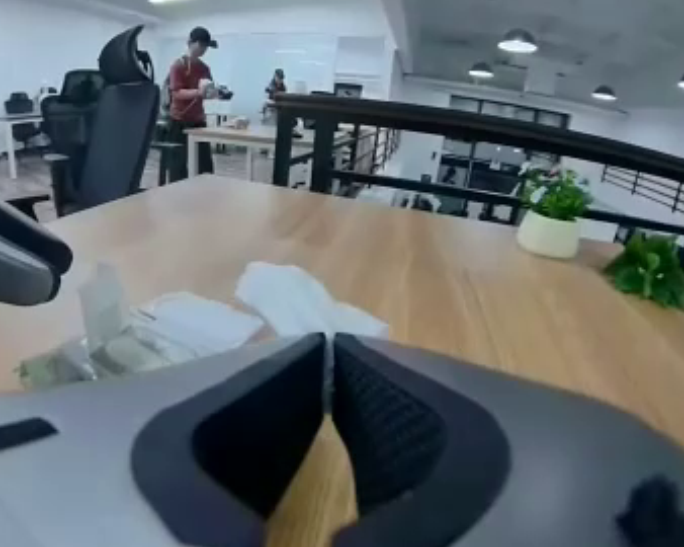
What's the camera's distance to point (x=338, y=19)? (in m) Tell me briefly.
4.1 meters from the camera.
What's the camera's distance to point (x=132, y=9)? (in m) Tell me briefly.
3.6 meters from the camera.
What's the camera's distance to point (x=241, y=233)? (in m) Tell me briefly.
0.5 meters from the camera.
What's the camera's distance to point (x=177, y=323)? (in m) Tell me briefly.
0.2 meters from the camera.
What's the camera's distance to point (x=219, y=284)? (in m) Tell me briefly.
0.4 meters from the camera.
